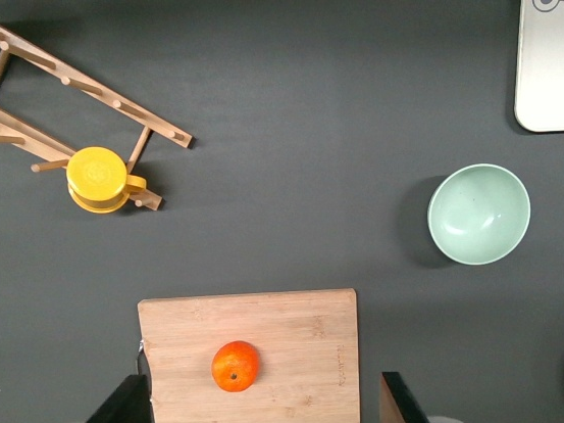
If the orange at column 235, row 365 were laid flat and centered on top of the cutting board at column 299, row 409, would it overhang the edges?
no

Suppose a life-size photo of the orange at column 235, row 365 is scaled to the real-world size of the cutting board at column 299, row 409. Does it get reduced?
no

